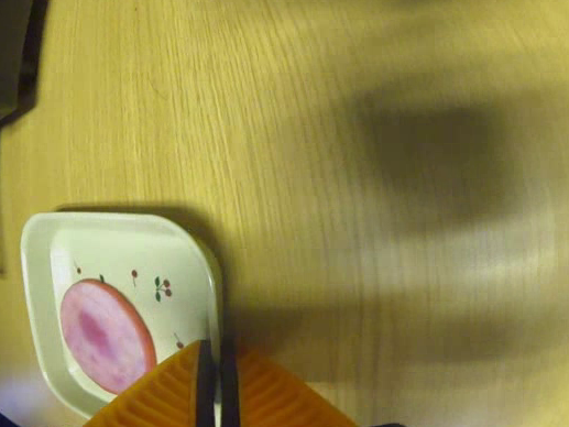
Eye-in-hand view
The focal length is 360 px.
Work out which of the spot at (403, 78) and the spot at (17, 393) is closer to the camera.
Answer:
spot at (403, 78)
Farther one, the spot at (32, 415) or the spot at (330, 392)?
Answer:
spot at (32, 415)
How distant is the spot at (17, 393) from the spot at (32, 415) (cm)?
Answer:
3.5
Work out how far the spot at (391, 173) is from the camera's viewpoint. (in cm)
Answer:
12.2
